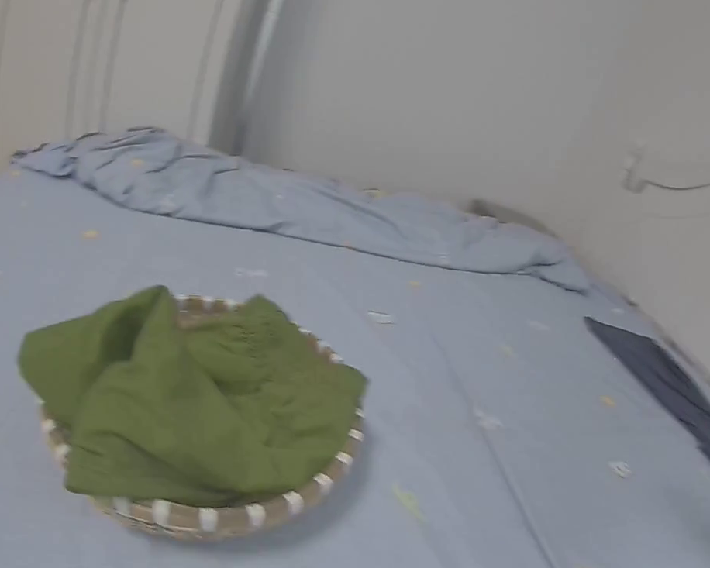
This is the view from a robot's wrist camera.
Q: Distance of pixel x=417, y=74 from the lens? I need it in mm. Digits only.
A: 1743
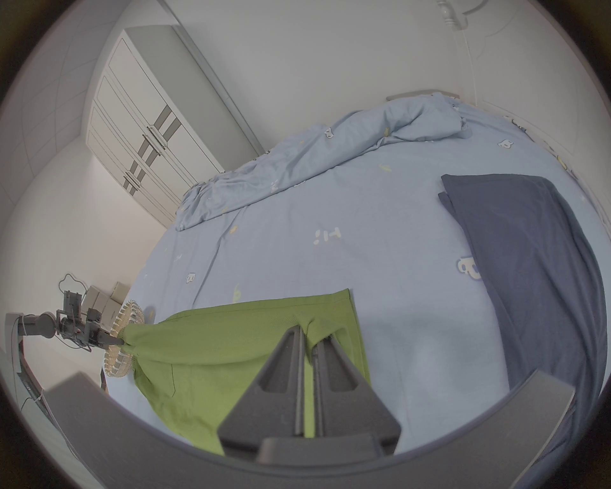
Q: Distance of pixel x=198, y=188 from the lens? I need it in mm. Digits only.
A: 907
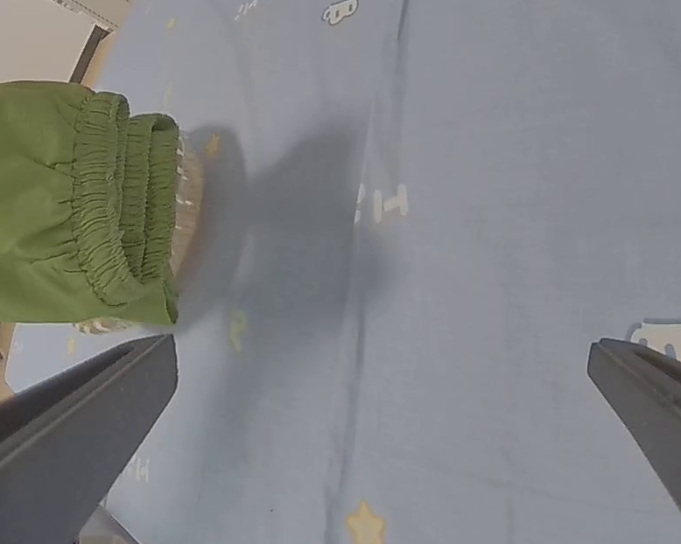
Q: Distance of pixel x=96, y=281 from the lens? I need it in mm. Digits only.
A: 290
